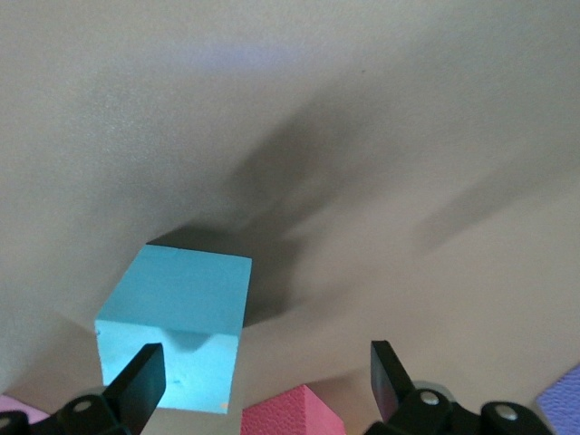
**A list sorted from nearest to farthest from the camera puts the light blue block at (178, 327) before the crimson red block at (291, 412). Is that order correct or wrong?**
correct

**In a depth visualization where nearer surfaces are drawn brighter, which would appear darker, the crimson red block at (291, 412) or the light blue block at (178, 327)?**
the crimson red block

